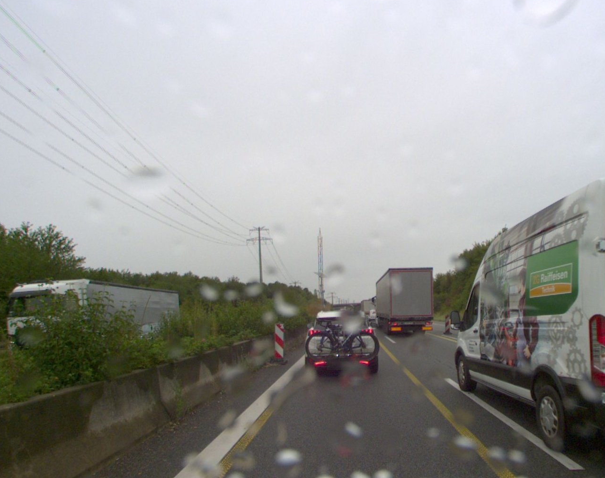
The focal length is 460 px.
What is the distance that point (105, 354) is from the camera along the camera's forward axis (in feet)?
17.6

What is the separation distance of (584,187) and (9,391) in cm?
563

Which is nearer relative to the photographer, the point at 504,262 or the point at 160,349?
the point at 504,262

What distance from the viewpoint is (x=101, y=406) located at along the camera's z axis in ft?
16.2

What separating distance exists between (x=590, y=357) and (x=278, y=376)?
311 inches

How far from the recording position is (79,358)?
17.1 feet

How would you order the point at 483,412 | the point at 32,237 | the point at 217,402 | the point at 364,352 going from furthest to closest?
the point at 32,237 → the point at 364,352 → the point at 217,402 → the point at 483,412

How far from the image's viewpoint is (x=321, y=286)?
61222mm

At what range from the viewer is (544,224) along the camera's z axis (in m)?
5.04

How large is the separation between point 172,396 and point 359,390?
3.52 m

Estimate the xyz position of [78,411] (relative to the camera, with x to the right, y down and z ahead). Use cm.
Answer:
(-220, 171, 459)

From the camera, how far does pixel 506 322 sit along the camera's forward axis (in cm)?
586

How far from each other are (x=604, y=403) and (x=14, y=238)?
43.0 metres

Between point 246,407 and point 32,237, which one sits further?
point 32,237

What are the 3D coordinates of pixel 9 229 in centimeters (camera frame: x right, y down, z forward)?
(-2524, -45, 4316)

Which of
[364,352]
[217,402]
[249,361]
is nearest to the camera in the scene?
[217,402]

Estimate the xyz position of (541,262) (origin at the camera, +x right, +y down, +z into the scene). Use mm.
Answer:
(2697, 262, 4943)

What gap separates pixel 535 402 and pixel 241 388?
5.84 meters

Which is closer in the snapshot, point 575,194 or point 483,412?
point 575,194

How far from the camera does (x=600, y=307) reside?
3.71m

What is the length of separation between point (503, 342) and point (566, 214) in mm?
2217

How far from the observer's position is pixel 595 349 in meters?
3.74

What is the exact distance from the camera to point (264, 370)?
12.0 m
